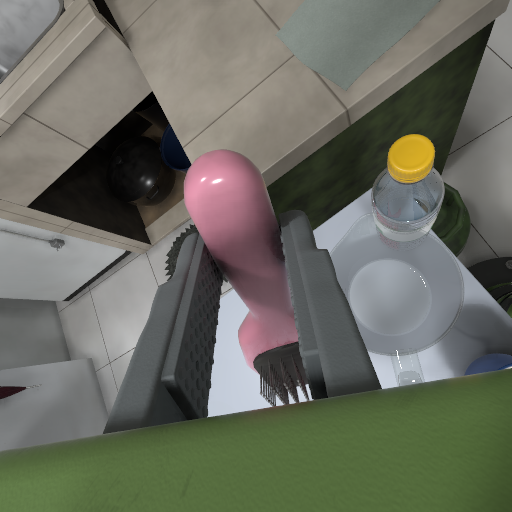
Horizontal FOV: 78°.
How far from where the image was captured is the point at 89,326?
5.327 feet

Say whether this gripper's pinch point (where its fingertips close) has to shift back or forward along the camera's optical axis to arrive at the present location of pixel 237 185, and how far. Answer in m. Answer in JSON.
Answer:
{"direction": "back", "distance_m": 0.052}

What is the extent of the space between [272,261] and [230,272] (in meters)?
0.017

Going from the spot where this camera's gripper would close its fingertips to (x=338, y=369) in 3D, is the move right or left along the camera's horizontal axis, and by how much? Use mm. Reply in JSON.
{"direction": "right", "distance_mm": 19}

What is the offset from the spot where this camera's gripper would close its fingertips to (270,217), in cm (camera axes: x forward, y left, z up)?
(-3.7, -0.8, 0.1)

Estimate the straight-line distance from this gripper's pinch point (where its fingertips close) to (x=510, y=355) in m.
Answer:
0.356

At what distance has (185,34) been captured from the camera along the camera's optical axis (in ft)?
2.282

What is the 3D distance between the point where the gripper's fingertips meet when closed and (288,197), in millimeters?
581

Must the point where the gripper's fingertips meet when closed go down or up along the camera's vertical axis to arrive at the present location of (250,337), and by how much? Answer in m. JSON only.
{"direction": "down", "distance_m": 0.059}

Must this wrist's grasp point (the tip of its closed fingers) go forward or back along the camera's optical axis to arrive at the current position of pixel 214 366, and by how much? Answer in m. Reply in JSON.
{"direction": "forward", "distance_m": 0.350}

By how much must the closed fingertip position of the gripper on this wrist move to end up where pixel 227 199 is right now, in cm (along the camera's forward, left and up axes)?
(-5.0, 0.5, 0.5)

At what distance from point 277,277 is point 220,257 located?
29 millimetres

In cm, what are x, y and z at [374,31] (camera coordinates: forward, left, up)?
(52.3, -19.5, 36.9)

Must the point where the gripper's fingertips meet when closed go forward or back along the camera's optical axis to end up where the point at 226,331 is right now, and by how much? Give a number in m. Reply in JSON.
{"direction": "forward", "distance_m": 0.353}

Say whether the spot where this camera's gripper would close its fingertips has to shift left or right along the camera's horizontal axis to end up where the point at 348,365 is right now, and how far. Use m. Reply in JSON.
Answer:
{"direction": "right", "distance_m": 0.021}

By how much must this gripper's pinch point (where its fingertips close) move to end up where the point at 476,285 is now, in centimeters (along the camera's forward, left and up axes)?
(23.6, -26.8, -4.8)

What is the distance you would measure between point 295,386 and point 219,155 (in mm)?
206

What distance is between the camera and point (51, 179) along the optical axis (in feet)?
3.166

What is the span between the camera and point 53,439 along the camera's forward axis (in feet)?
4.031

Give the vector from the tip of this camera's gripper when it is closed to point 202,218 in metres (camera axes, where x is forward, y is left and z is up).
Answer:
(-0.045, 0.014, 0.000)
